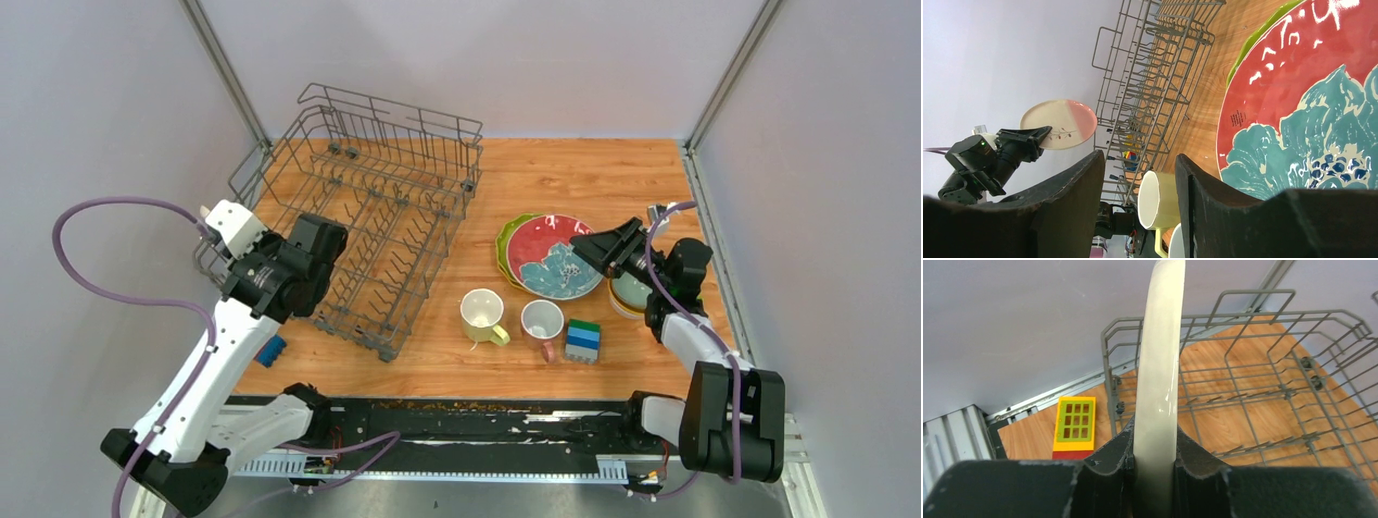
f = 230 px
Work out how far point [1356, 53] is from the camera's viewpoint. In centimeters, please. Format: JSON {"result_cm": 17.0}
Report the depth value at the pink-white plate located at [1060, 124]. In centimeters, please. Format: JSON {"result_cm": 66.1}
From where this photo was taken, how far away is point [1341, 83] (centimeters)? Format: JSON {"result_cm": 17.7}
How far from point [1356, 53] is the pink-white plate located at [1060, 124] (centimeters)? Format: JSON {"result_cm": 64.0}
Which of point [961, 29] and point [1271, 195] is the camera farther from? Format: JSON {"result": "point [961, 29]"}
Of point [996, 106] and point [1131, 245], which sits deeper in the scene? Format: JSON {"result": "point [996, 106]"}
